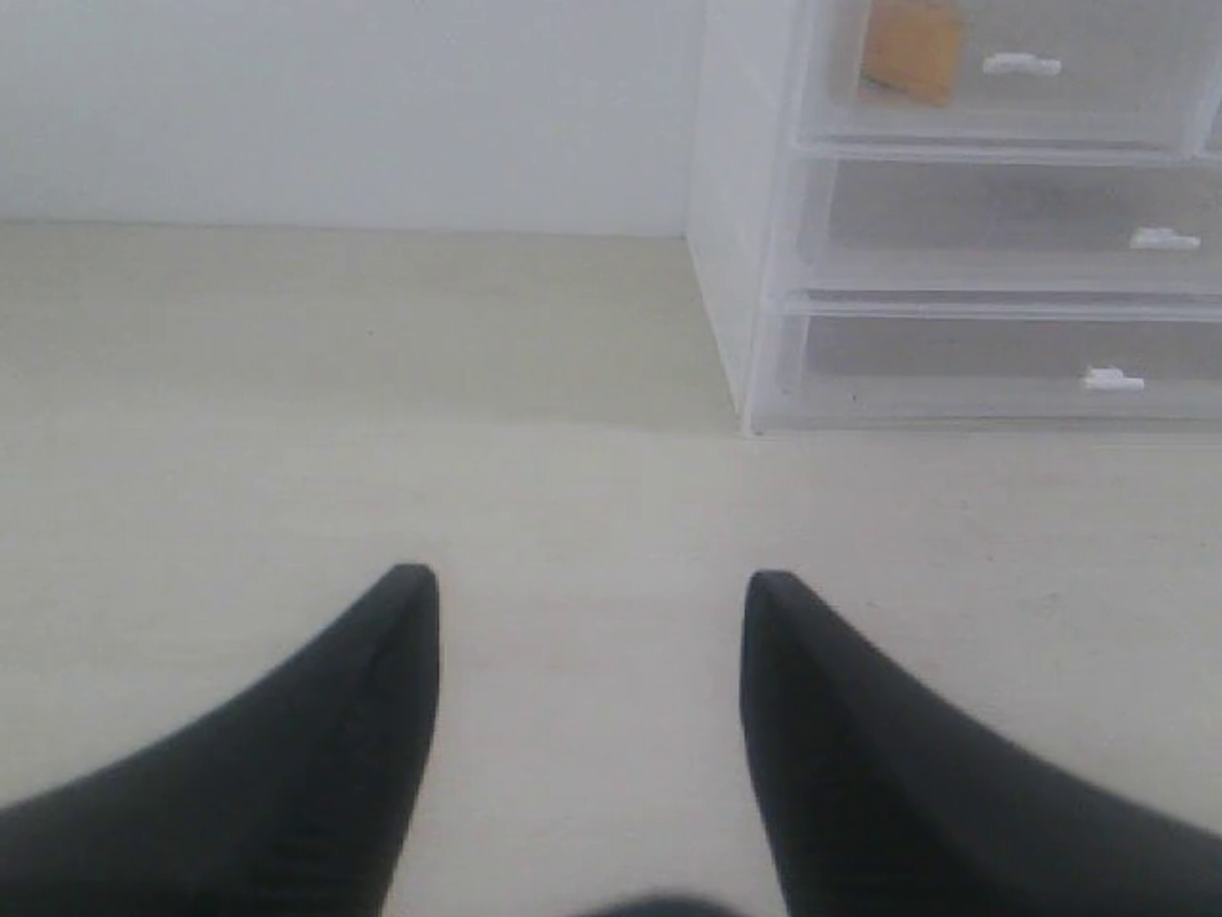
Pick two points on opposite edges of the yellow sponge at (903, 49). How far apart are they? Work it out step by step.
Physical size ≈ 4.1 cm
Edge pixels: (866, 42), (960, 60)
Apparent size = sqrt((960 - 866)^2 + (60 - 42)^2) = 96 px
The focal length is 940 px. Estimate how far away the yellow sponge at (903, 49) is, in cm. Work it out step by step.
Distance = focal length * physical size / apparent size = 940 * 4.1 / 96 = 40.1 cm
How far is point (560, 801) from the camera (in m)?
0.31
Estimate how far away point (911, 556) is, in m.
0.41
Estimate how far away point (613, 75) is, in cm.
61.8
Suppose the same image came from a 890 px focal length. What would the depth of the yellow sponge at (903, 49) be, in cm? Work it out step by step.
Distance = focal length * physical size / apparent size = 890 * 4.1 / 96 = 38.0 cm
